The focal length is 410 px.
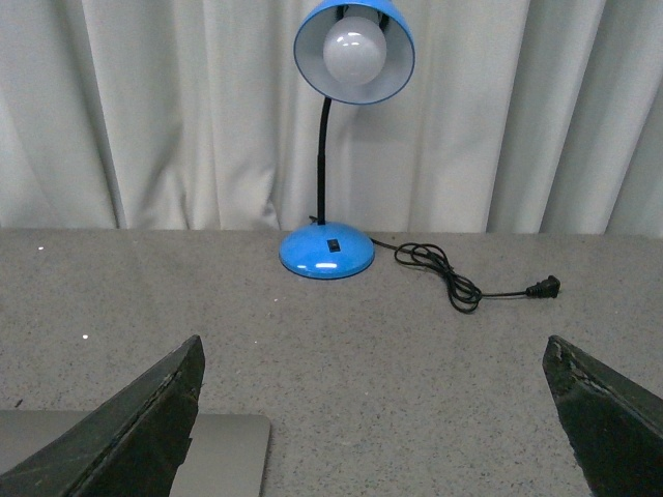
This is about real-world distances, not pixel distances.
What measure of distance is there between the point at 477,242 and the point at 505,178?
0.376 ft

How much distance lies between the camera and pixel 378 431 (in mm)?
359

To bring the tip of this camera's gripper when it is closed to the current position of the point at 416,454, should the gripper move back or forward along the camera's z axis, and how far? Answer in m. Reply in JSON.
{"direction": "forward", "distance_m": 0.241}

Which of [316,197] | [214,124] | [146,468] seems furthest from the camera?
[316,197]

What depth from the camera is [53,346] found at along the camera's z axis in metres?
0.450

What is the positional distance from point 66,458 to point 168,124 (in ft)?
2.092

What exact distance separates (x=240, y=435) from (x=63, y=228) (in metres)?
0.538

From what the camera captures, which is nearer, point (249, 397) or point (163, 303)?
point (249, 397)

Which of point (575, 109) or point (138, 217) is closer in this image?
point (575, 109)

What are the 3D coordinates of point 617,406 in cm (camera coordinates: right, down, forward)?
(5.4, 2.9, 7.7)

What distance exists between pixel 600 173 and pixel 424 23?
35.8cm

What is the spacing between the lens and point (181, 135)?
2.099 feet

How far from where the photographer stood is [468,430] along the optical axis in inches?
14.21

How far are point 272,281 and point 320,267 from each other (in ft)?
0.219

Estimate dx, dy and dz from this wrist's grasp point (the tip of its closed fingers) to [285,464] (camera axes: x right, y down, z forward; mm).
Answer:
(-46, 149, 233)

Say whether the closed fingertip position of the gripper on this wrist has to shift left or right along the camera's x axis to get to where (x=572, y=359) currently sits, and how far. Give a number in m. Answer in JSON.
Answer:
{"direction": "right", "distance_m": 0.045}

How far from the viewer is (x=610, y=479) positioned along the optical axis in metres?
0.078

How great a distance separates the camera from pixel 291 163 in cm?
62.9

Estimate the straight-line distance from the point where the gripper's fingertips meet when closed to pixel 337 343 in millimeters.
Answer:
361

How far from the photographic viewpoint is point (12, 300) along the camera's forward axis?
0.520 metres

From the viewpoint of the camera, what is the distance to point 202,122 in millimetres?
615

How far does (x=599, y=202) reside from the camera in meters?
0.657

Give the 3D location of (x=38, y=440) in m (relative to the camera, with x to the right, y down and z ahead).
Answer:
(-0.244, 0.156, 0.340)

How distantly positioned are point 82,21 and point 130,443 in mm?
653

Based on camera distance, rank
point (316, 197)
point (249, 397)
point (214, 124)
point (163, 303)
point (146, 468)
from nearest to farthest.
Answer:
point (146, 468) → point (249, 397) → point (163, 303) → point (214, 124) → point (316, 197)

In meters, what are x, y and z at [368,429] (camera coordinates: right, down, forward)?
(0.032, 0.154, 0.361)

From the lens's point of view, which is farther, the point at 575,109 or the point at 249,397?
the point at 575,109
